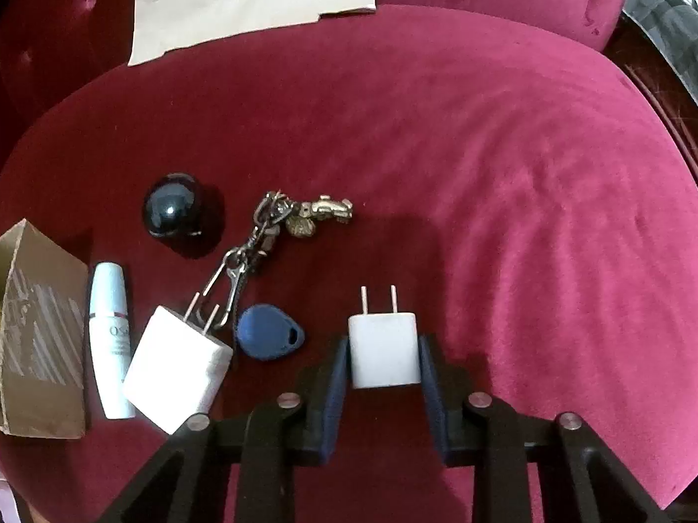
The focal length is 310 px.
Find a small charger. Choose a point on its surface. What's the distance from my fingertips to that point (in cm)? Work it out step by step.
Where the fingertips would meet: at (388, 346), depth ≈ 12.9 cm
Small charger: at (384, 349), depth ≈ 11.4 cm
Forward = object depth − fingertip depth = 11.4 − 12.9 = -1.5 cm
Right of the fingertips ≈ -0.2 cm
Down from the fingertips ≈ -0.3 cm
Distance = √(forward² + right² + down²) = √((-1.5)² + (-0.2)² + (-0.3)²) = 1.5 cm
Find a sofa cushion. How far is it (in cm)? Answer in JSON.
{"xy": [539, 217], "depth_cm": 16.9}
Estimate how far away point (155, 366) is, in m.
0.101
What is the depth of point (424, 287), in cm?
14.9
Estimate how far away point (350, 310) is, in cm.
14.2
